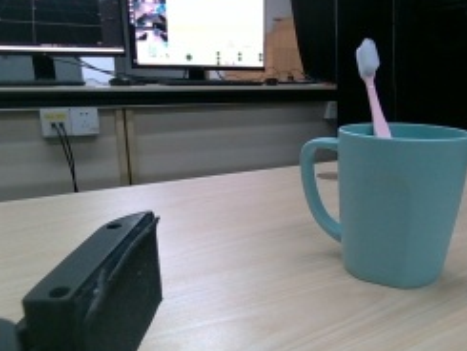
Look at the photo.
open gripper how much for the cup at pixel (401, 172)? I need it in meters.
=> Approximately 0.106 m.
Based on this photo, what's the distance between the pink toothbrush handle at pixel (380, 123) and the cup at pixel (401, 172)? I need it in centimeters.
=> I get 7.7 cm.
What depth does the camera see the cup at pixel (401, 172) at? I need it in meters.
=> The cup at pixel (401, 172) sits about 0.246 m away.
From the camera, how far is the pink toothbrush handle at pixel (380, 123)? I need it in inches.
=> Estimated at 12.2 in.
